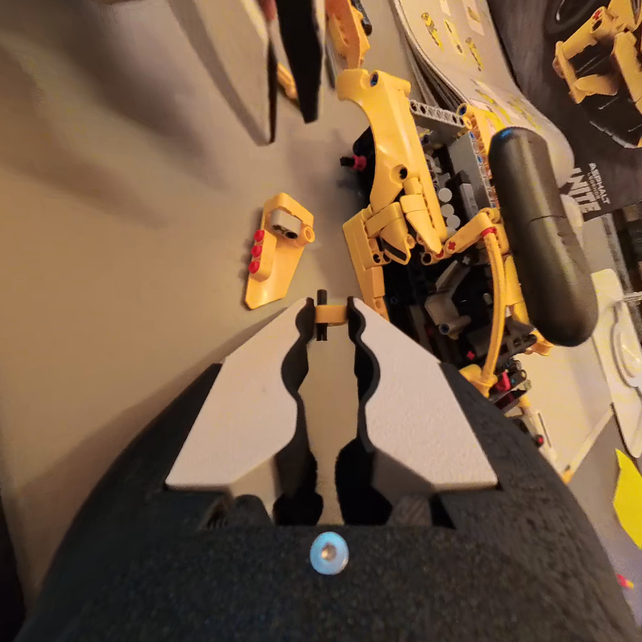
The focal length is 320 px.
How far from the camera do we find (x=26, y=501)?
96 millimetres

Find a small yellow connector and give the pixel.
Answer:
[330,313]

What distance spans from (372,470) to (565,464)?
299mm

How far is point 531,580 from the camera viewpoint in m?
0.043

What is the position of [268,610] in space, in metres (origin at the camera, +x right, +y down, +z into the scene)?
(-0.007, 0.040, 0.042)

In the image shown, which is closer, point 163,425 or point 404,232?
point 163,425

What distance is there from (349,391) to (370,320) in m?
0.063

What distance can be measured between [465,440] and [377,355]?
0.118 ft

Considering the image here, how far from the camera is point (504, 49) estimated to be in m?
0.383

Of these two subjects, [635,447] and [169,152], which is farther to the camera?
[635,447]

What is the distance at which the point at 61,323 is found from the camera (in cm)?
11.1

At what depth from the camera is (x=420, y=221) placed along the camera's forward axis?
0.151m

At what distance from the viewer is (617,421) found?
351 millimetres

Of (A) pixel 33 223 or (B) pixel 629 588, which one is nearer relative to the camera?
(A) pixel 33 223

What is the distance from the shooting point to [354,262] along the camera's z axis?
7.29 inches

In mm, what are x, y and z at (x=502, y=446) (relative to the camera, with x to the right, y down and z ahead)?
(41, 28, 67)

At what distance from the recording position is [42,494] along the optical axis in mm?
99

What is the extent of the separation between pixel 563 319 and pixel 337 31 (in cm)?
22.3

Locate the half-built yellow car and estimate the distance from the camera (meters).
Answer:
(427, 234), 0.152 meters

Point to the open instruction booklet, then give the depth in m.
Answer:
[460,38], 0.320 m
